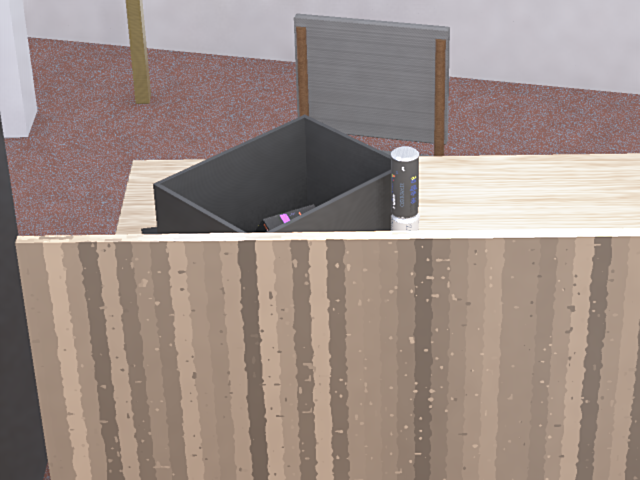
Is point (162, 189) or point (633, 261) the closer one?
point (633, 261)

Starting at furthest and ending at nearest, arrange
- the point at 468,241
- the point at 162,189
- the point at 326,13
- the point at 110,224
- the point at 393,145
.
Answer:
the point at 326,13 > the point at 393,145 > the point at 110,224 > the point at 162,189 > the point at 468,241

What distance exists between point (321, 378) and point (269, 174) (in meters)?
0.813

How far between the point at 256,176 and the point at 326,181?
15.7cm

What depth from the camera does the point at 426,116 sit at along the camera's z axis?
4357 millimetres

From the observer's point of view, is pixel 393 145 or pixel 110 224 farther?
pixel 393 145

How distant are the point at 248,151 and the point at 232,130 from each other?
91.42 inches

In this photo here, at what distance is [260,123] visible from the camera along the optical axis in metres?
5.601

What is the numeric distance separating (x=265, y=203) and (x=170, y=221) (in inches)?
11.44

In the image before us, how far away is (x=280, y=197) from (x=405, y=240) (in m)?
0.944

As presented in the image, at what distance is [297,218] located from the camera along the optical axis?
2993 millimetres

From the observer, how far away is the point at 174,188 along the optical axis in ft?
10.330

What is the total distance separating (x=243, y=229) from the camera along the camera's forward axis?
3.332 metres

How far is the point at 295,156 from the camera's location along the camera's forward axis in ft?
11.018

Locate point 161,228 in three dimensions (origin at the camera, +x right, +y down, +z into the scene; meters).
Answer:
(-0.311, -0.023, 3.158)

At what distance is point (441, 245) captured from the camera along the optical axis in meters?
2.462

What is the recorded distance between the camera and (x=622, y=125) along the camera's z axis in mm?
5518

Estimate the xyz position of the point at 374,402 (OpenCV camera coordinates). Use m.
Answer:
(0.089, 0.265, 2.626)

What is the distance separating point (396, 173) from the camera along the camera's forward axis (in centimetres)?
302.6

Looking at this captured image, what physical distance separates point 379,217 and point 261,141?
0.998 ft

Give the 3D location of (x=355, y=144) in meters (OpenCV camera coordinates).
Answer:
(0.071, -0.192, 3.240)

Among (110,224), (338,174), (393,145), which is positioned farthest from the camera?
(393,145)

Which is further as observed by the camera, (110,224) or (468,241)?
(110,224)
